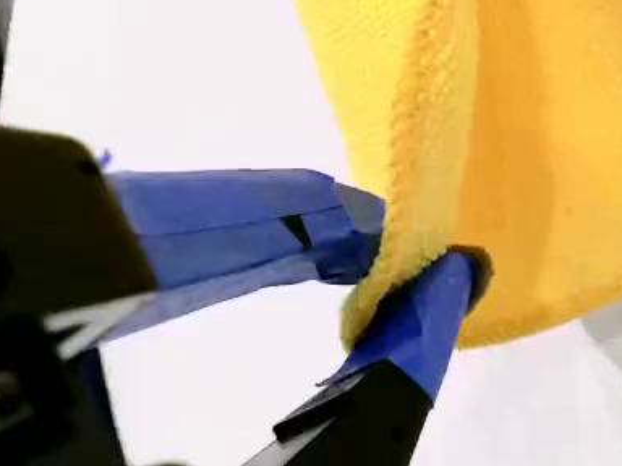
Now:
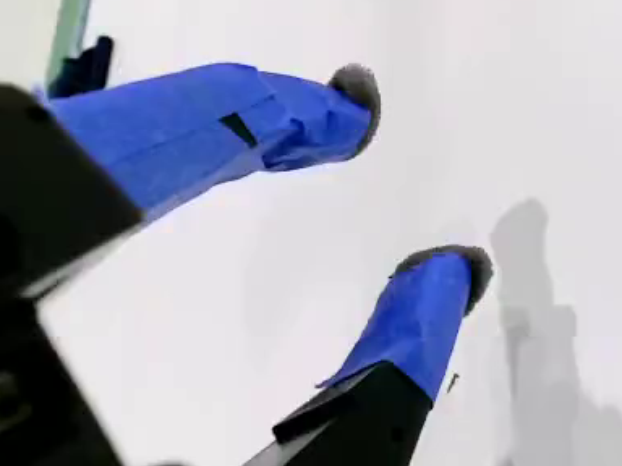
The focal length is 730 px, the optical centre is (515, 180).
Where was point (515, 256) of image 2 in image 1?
out of view
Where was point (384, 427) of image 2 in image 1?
on the gripper
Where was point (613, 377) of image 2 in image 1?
out of view
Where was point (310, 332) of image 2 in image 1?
out of view
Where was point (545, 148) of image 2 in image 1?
out of view
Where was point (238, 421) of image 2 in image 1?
out of view
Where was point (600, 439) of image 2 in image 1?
out of view
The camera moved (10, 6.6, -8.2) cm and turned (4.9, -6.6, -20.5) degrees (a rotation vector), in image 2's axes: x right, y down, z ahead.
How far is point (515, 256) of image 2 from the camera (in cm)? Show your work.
In image 1: out of view, so can't triangulate
Depth by eye ≈ 19.3 cm
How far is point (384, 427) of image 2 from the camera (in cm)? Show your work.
In image 1: it moves with the camera, so can't triangulate
Depth by eye ≈ 9.5 cm
